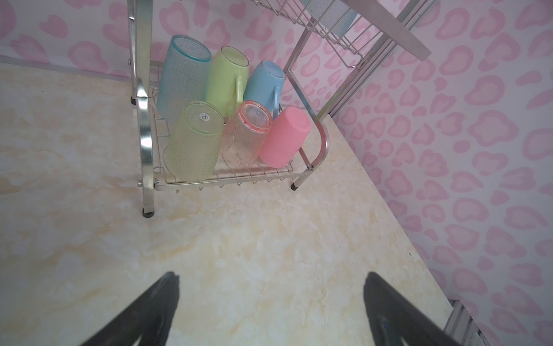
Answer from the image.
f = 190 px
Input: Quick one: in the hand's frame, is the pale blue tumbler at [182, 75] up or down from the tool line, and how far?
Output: 8.0 cm up
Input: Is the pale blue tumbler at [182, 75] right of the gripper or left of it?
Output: left
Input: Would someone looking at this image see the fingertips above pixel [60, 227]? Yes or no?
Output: no
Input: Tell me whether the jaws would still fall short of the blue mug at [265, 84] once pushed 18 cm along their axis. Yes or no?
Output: yes
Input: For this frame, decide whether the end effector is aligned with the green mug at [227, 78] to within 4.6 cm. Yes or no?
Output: no
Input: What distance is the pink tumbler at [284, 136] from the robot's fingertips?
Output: 28.4 cm
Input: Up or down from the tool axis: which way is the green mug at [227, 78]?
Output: up
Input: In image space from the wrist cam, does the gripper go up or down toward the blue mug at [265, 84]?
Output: up
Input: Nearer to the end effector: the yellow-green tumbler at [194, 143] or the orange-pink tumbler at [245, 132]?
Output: the yellow-green tumbler
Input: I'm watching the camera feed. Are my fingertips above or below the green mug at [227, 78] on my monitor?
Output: below
